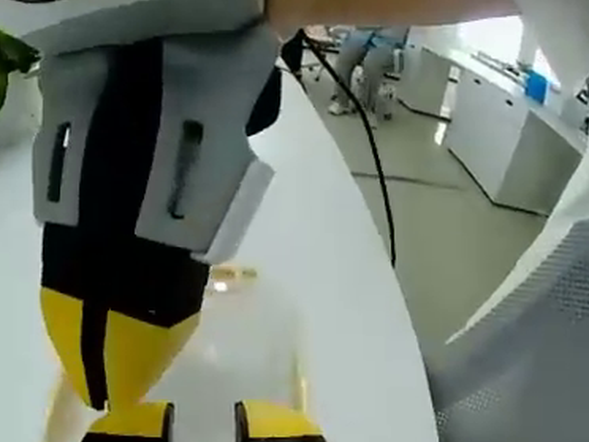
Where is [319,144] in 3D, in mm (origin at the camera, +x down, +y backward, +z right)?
(-114, -499, 40)

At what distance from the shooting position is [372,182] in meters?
2.112

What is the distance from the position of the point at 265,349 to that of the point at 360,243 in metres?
0.155

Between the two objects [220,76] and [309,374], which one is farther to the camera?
[309,374]

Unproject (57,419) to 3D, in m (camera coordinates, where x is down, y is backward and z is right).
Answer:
(0.129, -0.147, -0.145)

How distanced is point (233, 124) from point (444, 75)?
11.829 ft

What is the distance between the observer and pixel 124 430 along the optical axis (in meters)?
0.071

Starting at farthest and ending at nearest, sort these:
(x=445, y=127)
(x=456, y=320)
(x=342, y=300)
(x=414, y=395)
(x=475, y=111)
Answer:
(x=445, y=127), (x=475, y=111), (x=456, y=320), (x=342, y=300), (x=414, y=395)

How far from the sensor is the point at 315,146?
19.44 inches

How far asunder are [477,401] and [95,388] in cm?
25.5

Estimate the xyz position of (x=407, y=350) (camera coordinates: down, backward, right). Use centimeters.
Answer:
(10.0, -24.6, 9.6)

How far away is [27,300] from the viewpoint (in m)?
0.208

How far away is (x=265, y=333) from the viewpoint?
237 mm

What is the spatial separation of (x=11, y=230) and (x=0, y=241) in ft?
0.064

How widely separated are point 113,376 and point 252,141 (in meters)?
0.422

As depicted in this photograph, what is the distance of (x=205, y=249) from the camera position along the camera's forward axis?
83 mm

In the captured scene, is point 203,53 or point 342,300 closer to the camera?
point 203,53

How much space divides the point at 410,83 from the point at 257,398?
12.138ft

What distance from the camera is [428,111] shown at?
328.0 cm

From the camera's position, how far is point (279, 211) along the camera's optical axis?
1.164ft

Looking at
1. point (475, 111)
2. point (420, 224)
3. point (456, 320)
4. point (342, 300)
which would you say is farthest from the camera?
point (475, 111)

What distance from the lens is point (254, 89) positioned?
8.1cm

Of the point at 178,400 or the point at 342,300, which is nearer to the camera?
the point at 178,400
